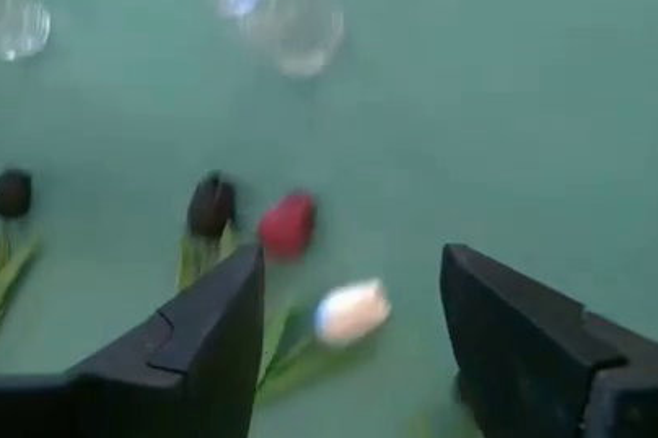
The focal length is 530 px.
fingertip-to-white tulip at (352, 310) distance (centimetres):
21.8
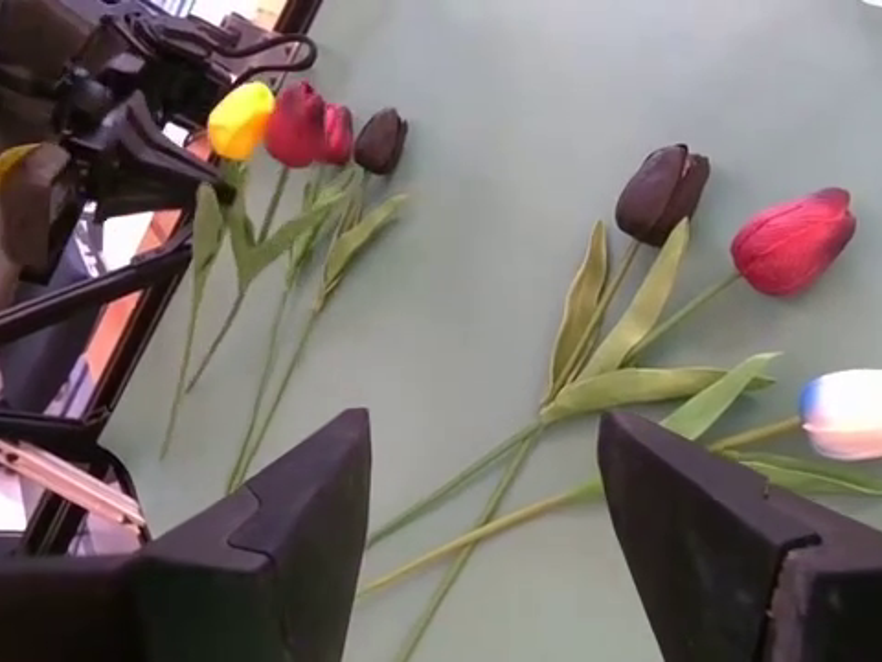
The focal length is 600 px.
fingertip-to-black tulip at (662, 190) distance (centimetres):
20.0
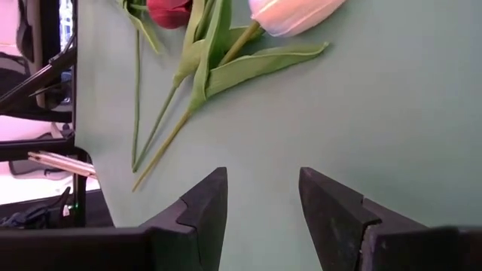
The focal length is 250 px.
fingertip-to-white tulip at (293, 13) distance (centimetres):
7.2
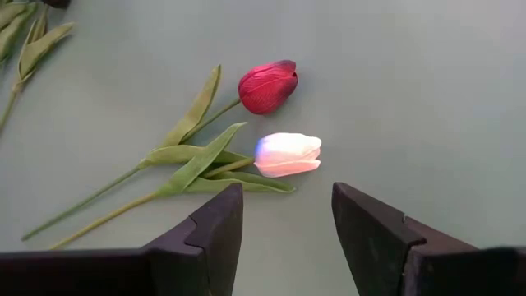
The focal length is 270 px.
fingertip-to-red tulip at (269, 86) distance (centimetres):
10.3
